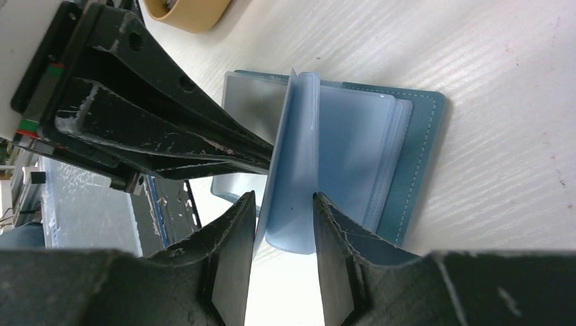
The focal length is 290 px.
(1) Estimate the distance between the camera and the card holder located at (414, 155).
Solution: roughly 14.3 cm
(2) Estimate the distance between the camera and the point at (211, 292).
Solution: roughly 6.1 cm
(3) Estimate the distance between the camera and the point at (73, 190).
Solution: roughly 52.1 cm
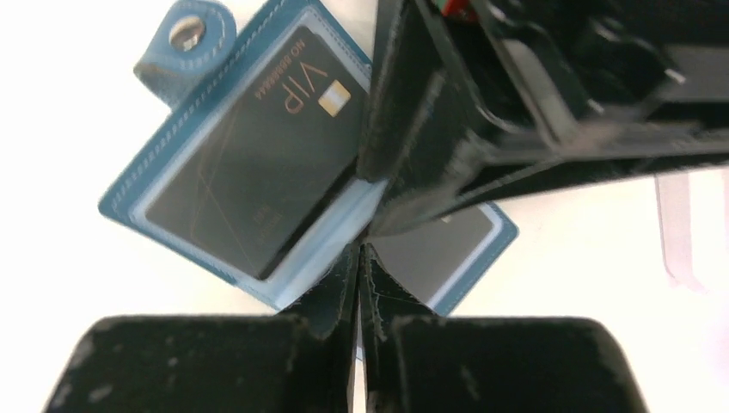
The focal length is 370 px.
(4) Estimate the distance between the camera and the point at (464, 115).
Solution: roughly 7.0 cm
(5) Estimate the distance between the camera and the point at (150, 120).
Solution: roughly 12.5 cm
(6) Estimate the distance between the camera and the grey card located at (451, 245).
Solution: roughly 17.8 cm
